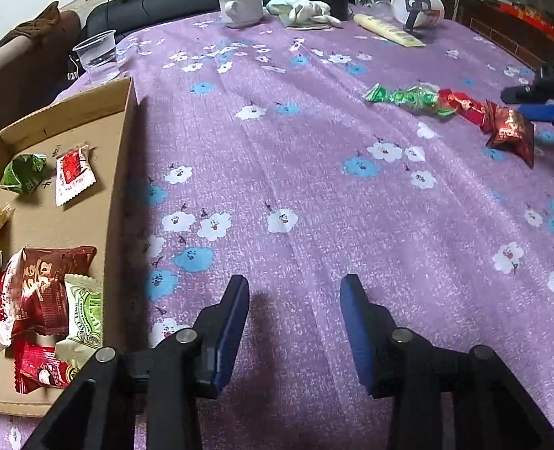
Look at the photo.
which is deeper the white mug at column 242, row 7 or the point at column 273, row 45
white mug at column 242, row 7

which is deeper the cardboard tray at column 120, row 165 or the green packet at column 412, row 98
green packet

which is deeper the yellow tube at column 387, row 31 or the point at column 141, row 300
yellow tube at column 387, row 31

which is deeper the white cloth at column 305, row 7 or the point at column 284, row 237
white cloth at column 305, row 7

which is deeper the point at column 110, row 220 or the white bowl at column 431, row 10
white bowl at column 431, row 10

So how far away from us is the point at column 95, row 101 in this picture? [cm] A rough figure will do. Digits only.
24

